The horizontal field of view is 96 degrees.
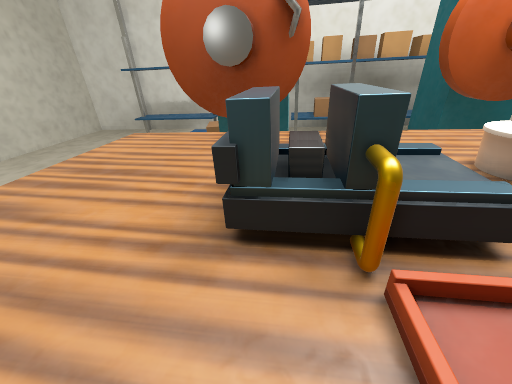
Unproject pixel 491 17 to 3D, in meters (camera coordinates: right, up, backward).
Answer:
(1.476, 1.094, -1.437)

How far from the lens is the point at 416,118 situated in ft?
7.631

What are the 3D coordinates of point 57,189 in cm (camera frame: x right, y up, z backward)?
(-44.8, 0.6, -51.7)

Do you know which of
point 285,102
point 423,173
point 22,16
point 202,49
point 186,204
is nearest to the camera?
point 423,173

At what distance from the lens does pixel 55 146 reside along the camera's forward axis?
436.6 cm

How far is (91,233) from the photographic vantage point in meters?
0.363

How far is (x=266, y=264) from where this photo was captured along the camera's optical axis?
28.8 centimetres

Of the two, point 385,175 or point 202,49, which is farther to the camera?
point 202,49

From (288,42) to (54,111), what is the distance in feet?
17.359

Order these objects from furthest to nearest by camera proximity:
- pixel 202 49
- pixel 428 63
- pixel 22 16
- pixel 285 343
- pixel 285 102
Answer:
pixel 22 16, pixel 428 63, pixel 285 102, pixel 202 49, pixel 285 343

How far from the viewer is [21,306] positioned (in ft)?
0.819

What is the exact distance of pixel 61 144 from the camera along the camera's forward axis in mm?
4484

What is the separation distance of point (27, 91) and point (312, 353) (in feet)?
19.281

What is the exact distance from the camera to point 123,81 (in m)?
5.003

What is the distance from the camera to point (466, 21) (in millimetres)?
1468

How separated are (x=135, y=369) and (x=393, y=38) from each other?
412.2cm

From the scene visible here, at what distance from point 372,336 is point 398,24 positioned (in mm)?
5289

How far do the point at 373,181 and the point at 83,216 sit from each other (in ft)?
1.547

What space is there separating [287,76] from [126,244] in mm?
1280

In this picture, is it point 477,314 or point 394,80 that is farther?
point 394,80

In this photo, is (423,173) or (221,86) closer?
(423,173)

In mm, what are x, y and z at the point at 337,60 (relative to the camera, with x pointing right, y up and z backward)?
(1107, 1786, -3113)

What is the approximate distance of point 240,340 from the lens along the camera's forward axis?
0.681 ft
